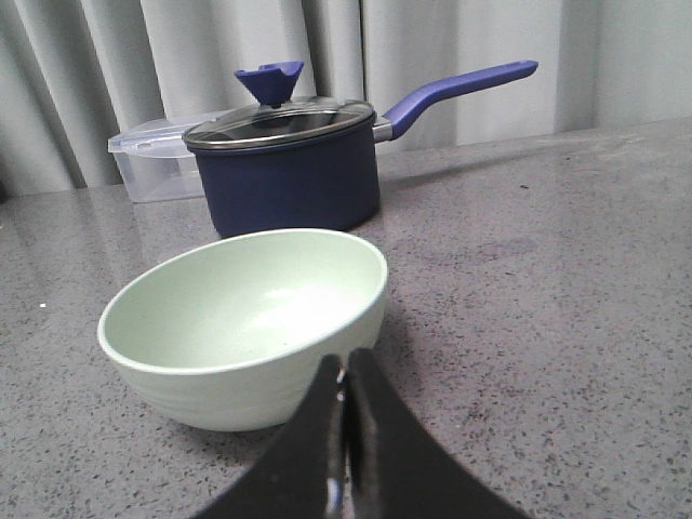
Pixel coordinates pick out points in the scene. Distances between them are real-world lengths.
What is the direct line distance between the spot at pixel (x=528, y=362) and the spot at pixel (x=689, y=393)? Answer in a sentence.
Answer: The straight-line distance between the spot at pixel (x=528, y=362) and the spot at pixel (x=689, y=393) is 6.5 cm.
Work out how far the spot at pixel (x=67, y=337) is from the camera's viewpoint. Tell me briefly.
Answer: The depth of the spot at pixel (x=67, y=337) is 34.8 cm.
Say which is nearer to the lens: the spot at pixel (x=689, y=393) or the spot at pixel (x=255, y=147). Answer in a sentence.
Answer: Of the spot at pixel (x=689, y=393) and the spot at pixel (x=255, y=147), the lower depth value goes to the spot at pixel (x=689, y=393).
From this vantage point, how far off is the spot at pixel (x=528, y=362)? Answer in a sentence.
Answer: The distance from the camera to the spot at pixel (x=528, y=362) is 25.8 cm.
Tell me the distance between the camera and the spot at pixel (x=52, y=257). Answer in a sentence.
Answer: The camera sees the spot at pixel (x=52, y=257) at a depth of 49.2 cm.
